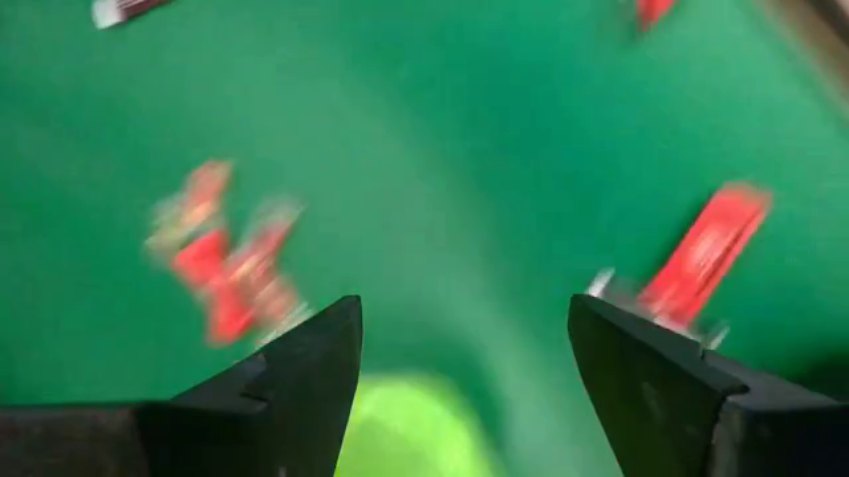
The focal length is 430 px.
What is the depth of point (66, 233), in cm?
39.4
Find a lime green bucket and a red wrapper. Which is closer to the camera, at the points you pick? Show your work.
Lime green bucket: at (397, 431), depth ≈ 32.0 cm
Red wrapper: at (702, 252), depth ≈ 28.1 cm
Comparison: 28.1 < 32.0
Answer: red wrapper
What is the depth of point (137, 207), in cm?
38.2
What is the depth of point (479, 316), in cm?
31.6
